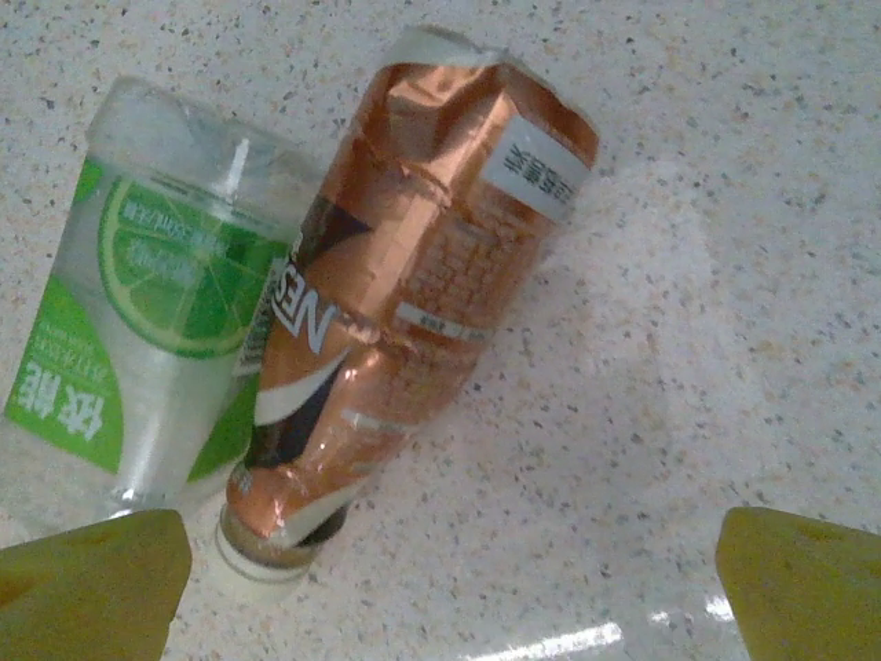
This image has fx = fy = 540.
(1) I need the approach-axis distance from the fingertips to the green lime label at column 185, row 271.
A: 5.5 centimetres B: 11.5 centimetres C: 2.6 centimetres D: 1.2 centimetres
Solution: A
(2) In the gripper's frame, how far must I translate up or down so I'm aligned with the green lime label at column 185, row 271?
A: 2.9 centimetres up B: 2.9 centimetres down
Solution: A
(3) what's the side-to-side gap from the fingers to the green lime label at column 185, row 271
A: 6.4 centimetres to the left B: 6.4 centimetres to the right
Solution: A
